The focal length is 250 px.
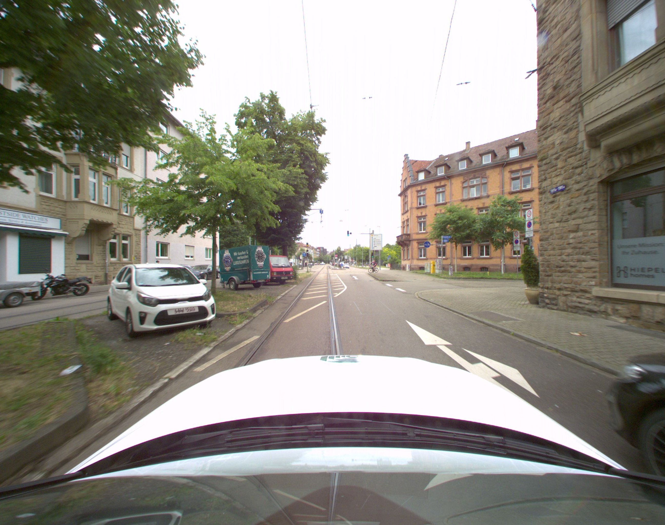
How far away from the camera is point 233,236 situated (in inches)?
2117

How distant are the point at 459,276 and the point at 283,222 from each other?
49.2ft

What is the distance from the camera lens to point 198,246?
1188 inches

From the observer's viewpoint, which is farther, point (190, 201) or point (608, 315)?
point (190, 201)

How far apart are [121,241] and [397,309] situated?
2139 cm

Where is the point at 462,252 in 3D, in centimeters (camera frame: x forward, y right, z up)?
(3189, 1612, 102)

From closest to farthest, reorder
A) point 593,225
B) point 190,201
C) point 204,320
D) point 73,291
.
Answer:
point 204,320 → point 593,225 → point 190,201 → point 73,291

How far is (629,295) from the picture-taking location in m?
5.29

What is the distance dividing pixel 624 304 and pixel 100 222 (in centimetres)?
2413

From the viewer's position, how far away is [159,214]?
8.48m

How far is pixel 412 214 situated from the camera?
36.6m

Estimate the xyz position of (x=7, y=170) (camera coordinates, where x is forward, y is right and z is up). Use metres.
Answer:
(3.47, -4.61, 1.24)

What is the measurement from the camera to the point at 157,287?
5.43 m

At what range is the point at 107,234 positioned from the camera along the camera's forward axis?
16.8 meters

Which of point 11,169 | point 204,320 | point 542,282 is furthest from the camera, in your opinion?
point 542,282

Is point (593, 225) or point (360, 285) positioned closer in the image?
point (593, 225)

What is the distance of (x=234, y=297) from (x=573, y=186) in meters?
11.1

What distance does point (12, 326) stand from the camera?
6.24 metres

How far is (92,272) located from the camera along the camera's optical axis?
16.4 meters

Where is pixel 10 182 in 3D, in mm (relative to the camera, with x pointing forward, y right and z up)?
(3830, -5031, 1188)

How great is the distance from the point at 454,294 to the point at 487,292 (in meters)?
2.20

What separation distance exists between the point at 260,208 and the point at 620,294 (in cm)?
1021

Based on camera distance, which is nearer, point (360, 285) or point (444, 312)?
point (444, 312)
